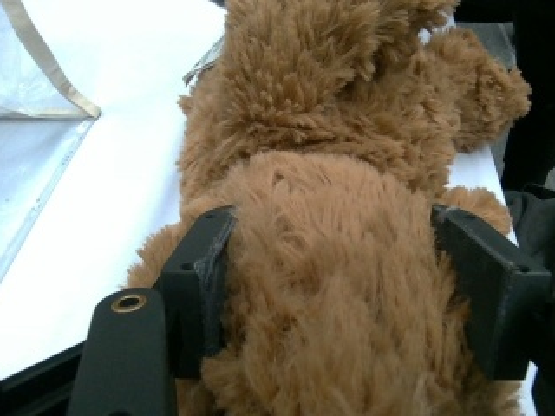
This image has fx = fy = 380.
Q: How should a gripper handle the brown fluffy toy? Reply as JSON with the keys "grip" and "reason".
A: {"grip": "close gently around the body until it is held securely", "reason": "the toy is soft and squashes easily, and its long pile could get caught"}
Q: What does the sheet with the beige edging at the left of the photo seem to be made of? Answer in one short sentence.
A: It seems to be made of clear plastic.
Q: Between the surface at [51, 118] and the surface at [177, 333], which is further from where the shot was taken?
A: The surface at [51, 118]
Q: At what distance from the camera does the surface at [61, 120] appear in cm? Roughly is fine.
A: 30 centimeters
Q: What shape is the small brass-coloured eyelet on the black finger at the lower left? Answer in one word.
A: Round
Q: Which is closer to where the photo was taken from, the surface at [78, 196] or the bear at [325, 104]?
A: The bear at [325, 104]
